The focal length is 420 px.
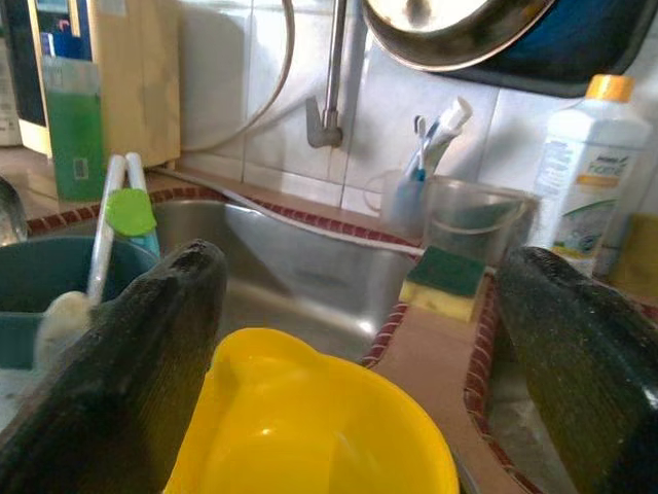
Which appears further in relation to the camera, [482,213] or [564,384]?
[482,213]

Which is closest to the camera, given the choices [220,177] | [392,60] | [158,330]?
[158,330]

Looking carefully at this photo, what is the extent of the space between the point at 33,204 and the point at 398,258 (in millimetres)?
456

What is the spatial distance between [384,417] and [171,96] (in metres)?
0.642

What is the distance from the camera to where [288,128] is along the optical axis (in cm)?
65.6

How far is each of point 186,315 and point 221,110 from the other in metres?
0.685

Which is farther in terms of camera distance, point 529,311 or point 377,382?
point 377,382

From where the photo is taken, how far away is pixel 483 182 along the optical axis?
1.827 ft

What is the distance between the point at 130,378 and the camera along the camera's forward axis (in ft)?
0.184

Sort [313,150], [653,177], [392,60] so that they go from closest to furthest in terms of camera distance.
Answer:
[653,177] < [392,60] < [313,150]

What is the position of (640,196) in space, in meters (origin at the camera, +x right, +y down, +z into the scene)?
(0.366, -0.054, 0.486)

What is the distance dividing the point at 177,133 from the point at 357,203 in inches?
13.11

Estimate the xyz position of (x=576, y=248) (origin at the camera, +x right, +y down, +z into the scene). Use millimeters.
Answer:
(269, 8, 449)

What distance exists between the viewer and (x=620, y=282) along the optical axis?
0.489 meters

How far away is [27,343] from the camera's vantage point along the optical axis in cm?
15.2

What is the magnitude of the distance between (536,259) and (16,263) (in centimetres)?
22.7

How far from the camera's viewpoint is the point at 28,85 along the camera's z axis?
2.051 ft

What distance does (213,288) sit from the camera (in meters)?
0.089

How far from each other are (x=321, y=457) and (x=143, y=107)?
59.2 centimetres

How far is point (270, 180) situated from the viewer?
696 mm

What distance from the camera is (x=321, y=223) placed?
590mm

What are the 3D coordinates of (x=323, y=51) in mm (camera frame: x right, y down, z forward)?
(-10, -275, 598)
